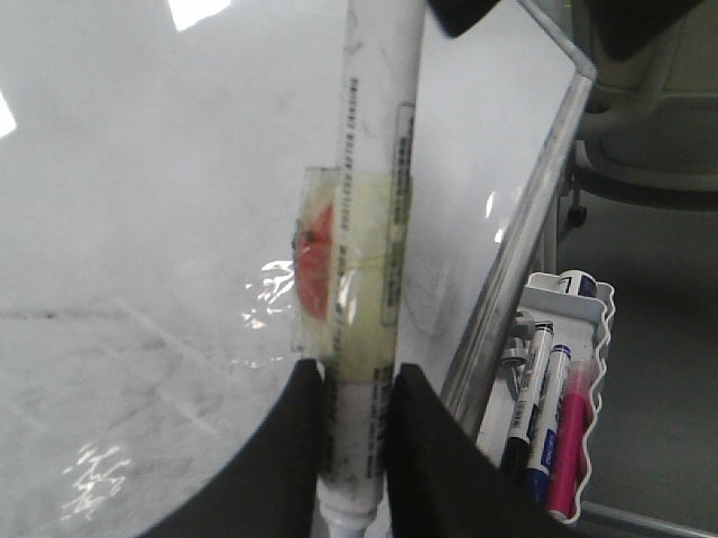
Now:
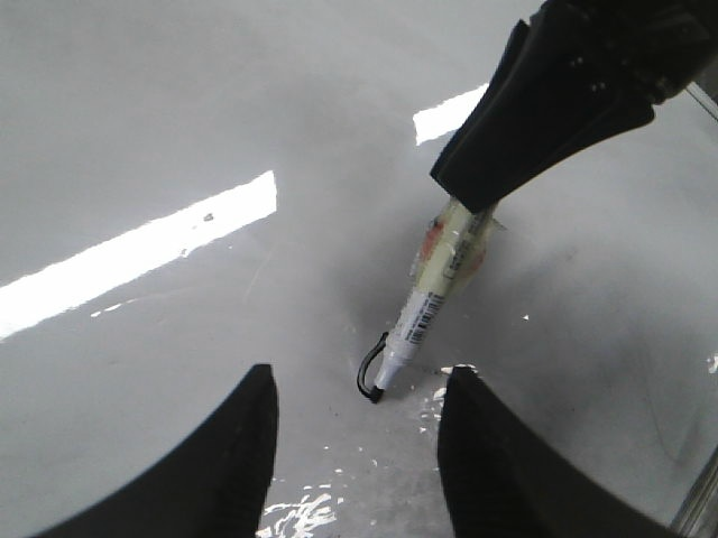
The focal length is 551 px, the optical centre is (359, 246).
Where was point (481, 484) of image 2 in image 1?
on the gripper
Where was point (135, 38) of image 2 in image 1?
out of view
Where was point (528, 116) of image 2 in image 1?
moved
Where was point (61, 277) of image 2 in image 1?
out of view
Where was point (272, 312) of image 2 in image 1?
out of view
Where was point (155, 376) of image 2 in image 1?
out of view
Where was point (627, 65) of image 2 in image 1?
moved
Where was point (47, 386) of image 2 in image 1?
out of view
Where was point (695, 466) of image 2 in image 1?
[452, 338]
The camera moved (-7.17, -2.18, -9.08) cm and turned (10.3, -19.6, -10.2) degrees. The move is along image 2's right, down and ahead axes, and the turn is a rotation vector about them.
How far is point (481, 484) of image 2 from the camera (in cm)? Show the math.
Same point in image 1: it moves with the camera, so can't triangulate
Depth ≈ 8.6 cm
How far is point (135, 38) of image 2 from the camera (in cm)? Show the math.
Same point in image 1: out of view, so can't triangulate
Depth ≈ 30.2 cm
